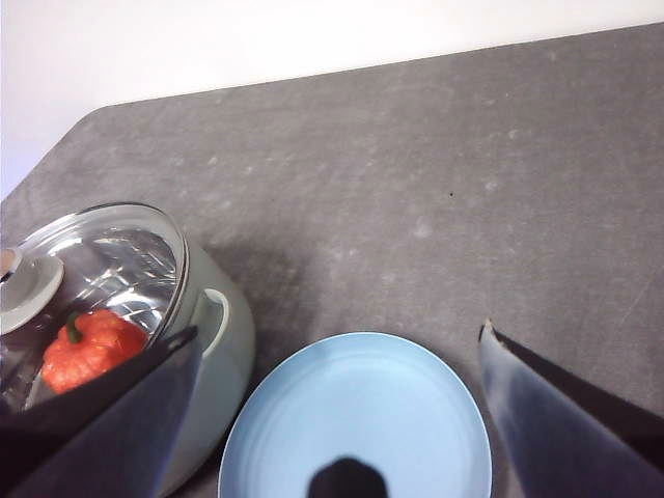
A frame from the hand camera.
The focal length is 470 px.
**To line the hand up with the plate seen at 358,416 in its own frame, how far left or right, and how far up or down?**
Right: 1.5 cm, down: 18.7 cm

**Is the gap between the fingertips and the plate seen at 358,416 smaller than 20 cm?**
No

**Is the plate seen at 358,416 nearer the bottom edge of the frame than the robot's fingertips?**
Yes

